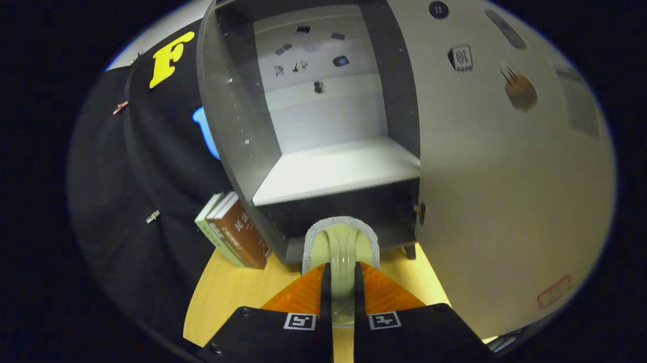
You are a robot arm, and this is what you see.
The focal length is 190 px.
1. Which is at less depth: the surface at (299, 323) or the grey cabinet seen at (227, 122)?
The surface at (299, 323)
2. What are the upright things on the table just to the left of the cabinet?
They are books standing next to each other.
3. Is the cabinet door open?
Yes, the cabinet door is swung open.
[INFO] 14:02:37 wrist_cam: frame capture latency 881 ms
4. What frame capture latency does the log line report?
The log line reports a frame capture latency of 881 ms.
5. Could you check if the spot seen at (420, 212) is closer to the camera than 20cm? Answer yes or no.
No
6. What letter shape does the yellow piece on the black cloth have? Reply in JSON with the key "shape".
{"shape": "letter F"}
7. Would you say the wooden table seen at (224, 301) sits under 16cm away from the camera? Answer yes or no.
No
